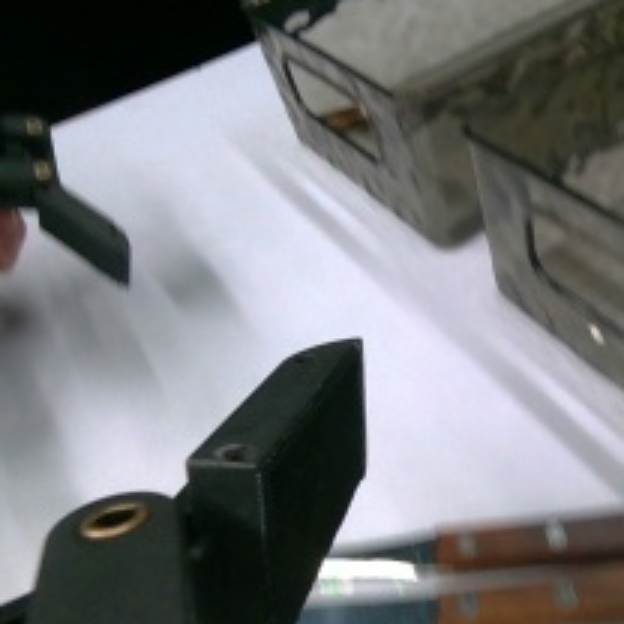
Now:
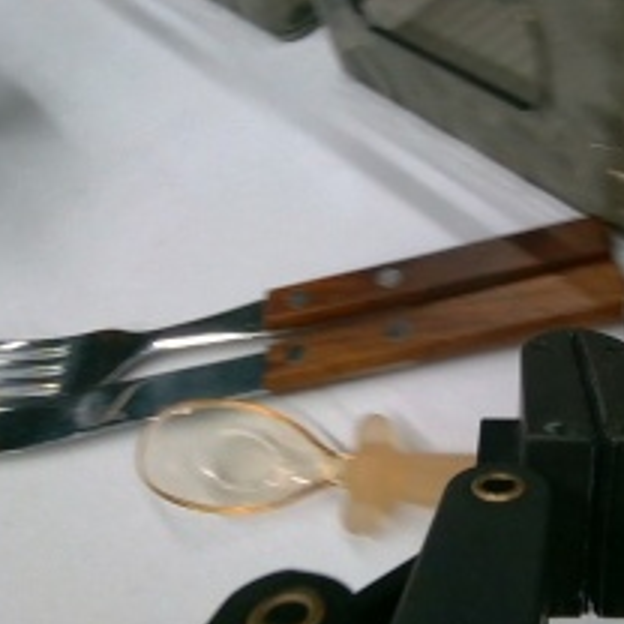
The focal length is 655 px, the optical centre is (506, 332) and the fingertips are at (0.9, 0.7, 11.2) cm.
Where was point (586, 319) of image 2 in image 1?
out of view
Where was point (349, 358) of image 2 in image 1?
[519, 616]
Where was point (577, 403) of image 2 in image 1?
out of view
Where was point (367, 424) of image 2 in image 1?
out of view
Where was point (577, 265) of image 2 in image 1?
out of view
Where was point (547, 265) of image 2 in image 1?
out of view
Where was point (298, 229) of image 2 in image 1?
[459, 455]
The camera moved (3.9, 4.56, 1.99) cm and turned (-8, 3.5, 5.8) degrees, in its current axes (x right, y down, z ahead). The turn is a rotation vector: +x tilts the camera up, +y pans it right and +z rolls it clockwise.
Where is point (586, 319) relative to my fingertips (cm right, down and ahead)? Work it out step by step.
In image 1: out of view, so can't triangulate
Depth by eye ~ 16.6 cm
Right of the camera = (x - centre x) * depth / focal length = (586 - 506) * 16.6 / 655 = 2.0 cm
Down from the camera = (y - centre y) * depth / focal length = (319 - 332) * 16.6 / 655 = -0.3 cm
Offset = (right, down, depth) - fingertips = (2.0, -0.3, 16.6) - (0.9, 0.7, 11.2) = (1.1, -1.0, 5.4) cm
If I closed now, would that point be between the fingertips? no
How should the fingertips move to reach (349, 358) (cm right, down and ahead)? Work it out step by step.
In image 1: (519, 616)
Lens distortion: small
Corrected for the turn = (519, 616) rotated by (8, -3.5, -5.8) degrees = (502, 512)
Parallax in y = 512 - 358 = 154 px
Pixels from centre = 512 - 332 = 180 px
Depth = (focal length * move down - pixels from centre * move ahead) / parallax = (655 * 4.56 - 180 * 1.99) / 154 = (2986.8 - 358.2) / 154 = 2628.6 / 154 = 17.1 cm
Right of the camera = (x - centre x) * depth / focal length = (349 - 506) * 17.1 / 655 = -4.1 cm
Down from the camera = (y - centre y) * depth / focal length = (358 - 332) * 17.1 / 655 = 0.7 cm
Offset = (right, down, depth) - fingertips = (-4.1, 0.7, 17.1) - (0.9, 0.7, 11.2) = (-5.0, 0.0, 5.9) cm
If I closed now, would that point be between the fingertips? no
